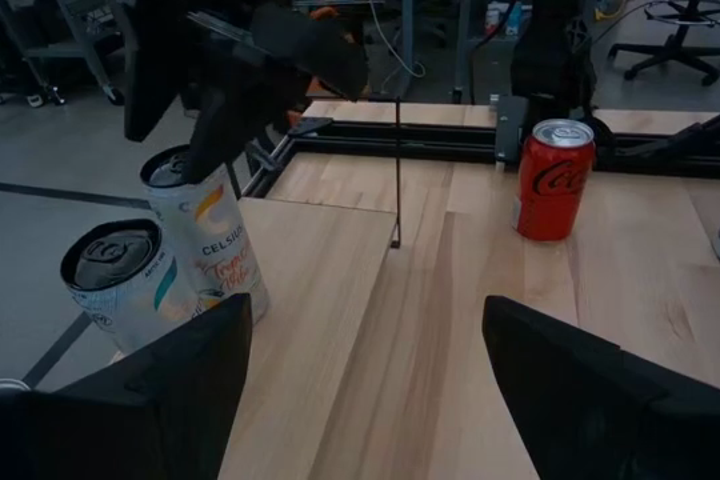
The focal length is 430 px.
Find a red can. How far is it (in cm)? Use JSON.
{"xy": [558, 158], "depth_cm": 40.7}
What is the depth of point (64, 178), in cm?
257.4
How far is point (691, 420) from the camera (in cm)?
5.3
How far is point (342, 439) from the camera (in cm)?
34.2
